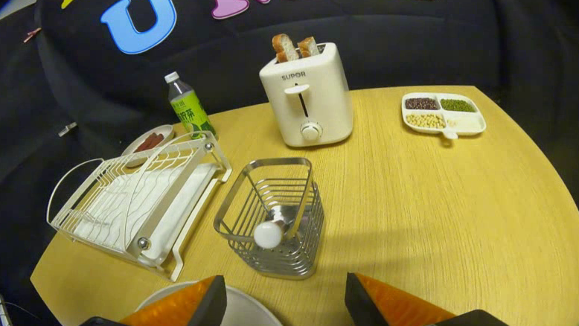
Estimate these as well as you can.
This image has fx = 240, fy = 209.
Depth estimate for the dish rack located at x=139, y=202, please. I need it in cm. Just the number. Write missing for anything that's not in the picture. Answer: 41.6
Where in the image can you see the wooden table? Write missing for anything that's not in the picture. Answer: x=437, y=219
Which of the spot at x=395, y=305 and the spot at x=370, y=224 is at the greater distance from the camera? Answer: spot at x=370, y=224
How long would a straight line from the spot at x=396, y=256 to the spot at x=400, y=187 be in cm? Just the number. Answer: 11.2
